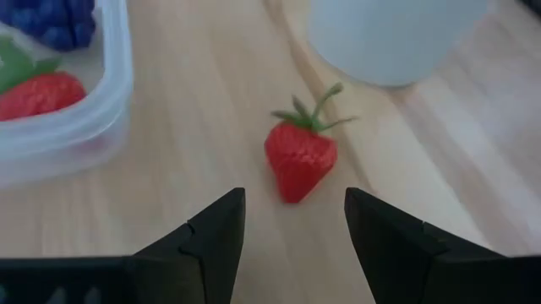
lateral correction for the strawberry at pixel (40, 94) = Left.
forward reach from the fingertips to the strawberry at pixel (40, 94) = 0.4 in.
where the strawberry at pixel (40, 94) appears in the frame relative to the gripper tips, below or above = Above.
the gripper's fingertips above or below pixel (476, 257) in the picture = Above.
